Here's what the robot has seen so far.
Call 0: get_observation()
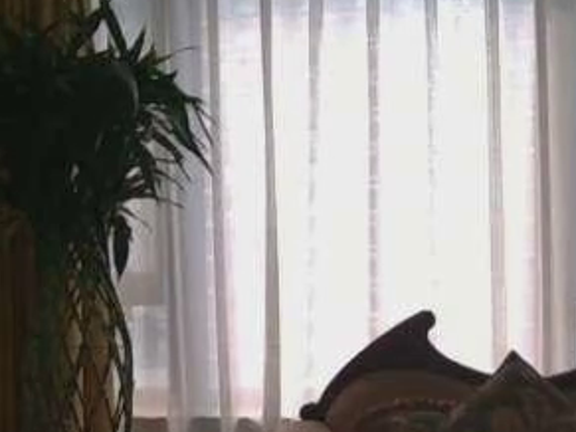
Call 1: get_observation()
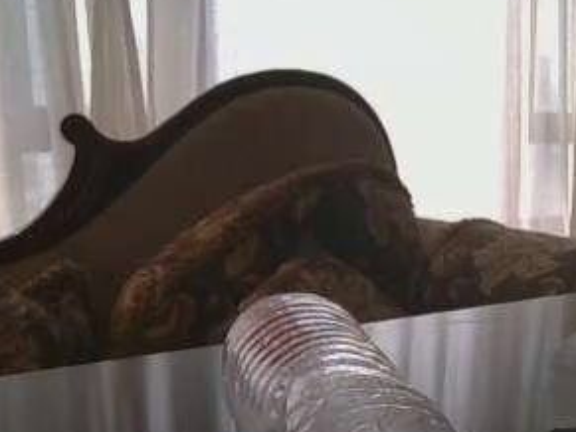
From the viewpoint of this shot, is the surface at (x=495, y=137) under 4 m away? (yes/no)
Yes
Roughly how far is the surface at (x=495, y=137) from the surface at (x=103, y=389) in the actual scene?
About 2.72 m
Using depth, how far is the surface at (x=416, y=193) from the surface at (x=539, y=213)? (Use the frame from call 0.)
About 0.42 m
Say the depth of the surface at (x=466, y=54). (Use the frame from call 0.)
About 2.69 m
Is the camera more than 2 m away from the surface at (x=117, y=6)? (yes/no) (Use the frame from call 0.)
Yes
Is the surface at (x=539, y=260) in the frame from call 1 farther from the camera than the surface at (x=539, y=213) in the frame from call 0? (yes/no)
No
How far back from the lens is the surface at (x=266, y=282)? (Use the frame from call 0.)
About 2.74 m
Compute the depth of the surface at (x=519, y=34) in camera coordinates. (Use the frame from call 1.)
About 2.97 m
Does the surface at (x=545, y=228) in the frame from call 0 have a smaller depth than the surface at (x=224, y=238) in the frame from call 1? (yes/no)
No
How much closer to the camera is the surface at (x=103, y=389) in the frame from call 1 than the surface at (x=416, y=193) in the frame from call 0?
2.28 m
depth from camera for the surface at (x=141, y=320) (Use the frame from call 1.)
About 1.42 m
